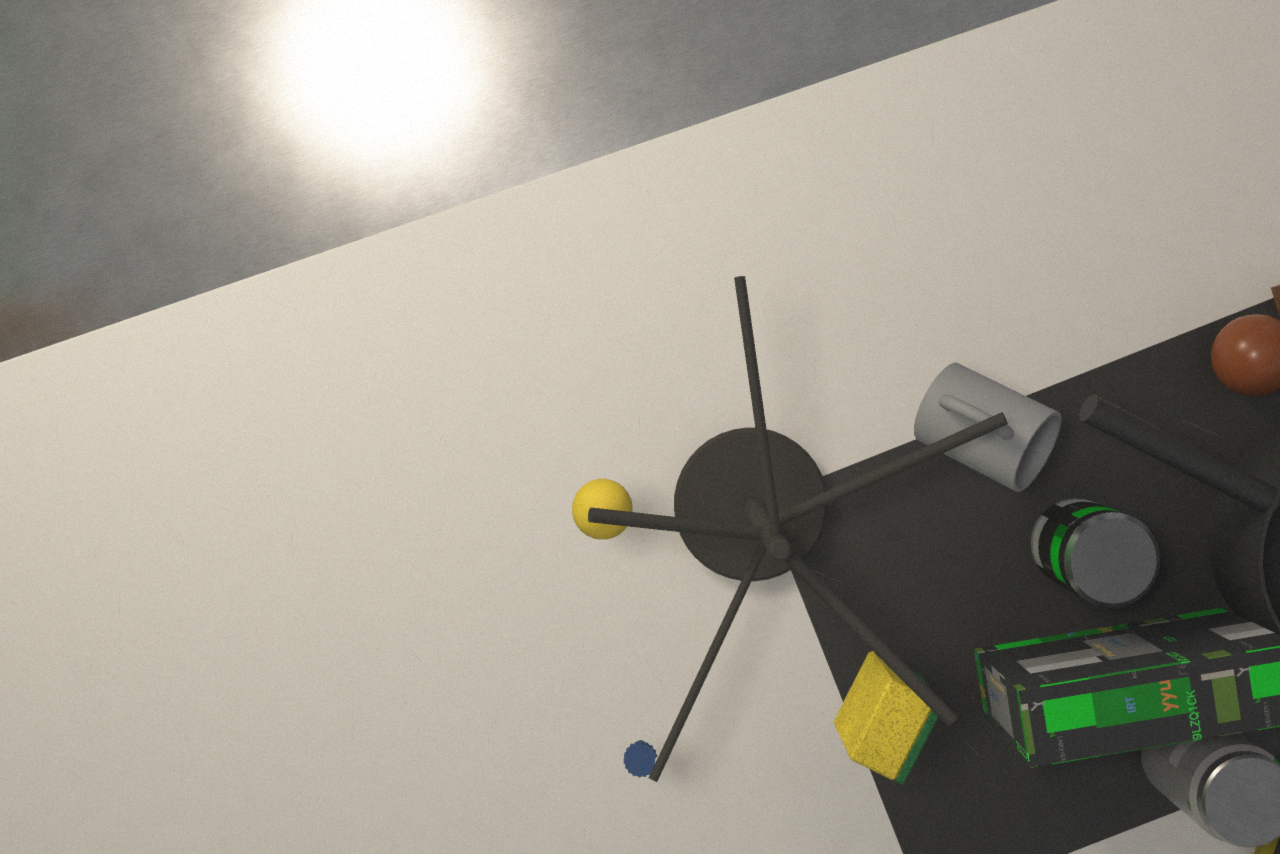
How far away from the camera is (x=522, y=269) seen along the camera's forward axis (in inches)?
50.20

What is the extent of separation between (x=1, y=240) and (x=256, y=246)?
36.3cm

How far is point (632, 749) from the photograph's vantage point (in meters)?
1.080

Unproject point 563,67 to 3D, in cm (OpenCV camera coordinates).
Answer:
(-10.8, -50.8, 216.7)

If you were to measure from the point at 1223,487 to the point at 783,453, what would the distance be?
0.342m

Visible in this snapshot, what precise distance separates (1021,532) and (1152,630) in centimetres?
13.0

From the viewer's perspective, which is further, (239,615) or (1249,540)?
(239,615)

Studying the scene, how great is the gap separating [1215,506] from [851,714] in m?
0.410

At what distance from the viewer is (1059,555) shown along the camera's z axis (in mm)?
1196

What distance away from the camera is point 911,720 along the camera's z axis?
3.371ft

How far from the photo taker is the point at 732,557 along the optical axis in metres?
1.275

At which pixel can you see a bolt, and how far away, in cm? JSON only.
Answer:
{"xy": [640, 758], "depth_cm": 108.0}

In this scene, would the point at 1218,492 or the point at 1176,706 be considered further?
the point at 1218,492

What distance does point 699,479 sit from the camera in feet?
4.170

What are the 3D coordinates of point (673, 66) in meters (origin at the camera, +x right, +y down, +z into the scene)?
(0.047, -0.510, 2.167)

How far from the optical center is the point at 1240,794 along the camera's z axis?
1.159 m

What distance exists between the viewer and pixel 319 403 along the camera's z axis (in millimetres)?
1282

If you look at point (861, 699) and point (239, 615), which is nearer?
point (861, 699)

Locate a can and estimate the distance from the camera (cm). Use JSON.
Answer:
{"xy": [1095, 552], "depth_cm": 117.8}
